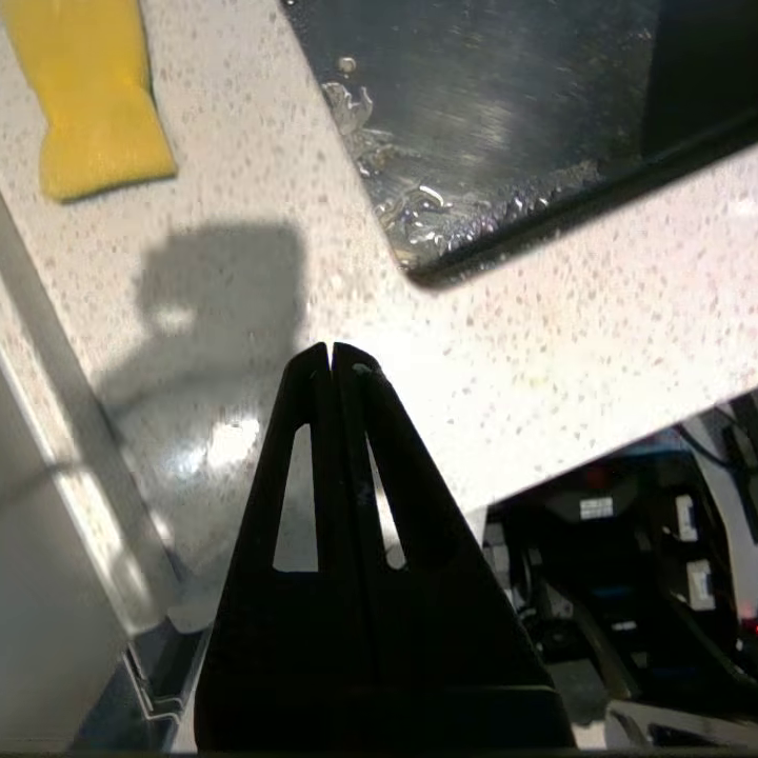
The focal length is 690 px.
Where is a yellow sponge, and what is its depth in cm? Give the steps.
Location: (77, 38)
Opposite edges: (38, 99), (149, 73)
Size in pixels = sqrt((149 - 38)^2 + (99 - 73)^2) = 114 px
Physical size: about 4.8 cm
Distance = focal length * physical size / size in pixels = 690 * 4.8 / 114 = 29.1 cm
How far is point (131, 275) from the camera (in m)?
0.315
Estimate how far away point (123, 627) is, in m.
0.279
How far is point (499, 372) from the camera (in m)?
0.313
